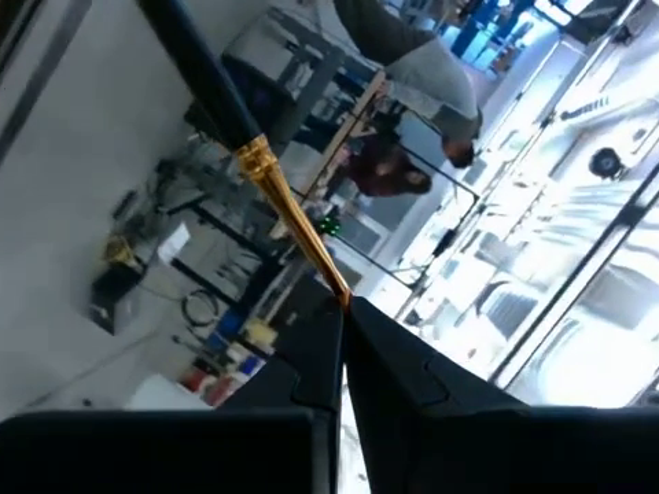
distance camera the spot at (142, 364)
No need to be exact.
Its depth is about 4.37 metres.
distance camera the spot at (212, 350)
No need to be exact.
Its depth is about 4.48 metres.
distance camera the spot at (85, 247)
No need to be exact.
Its depth is about 2.37 metres.
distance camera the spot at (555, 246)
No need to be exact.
Its depth is about 3.91 metres.
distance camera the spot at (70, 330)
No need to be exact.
Its depth is about 2.77 metres.
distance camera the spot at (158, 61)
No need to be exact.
Its depth is about 2.01 metres.
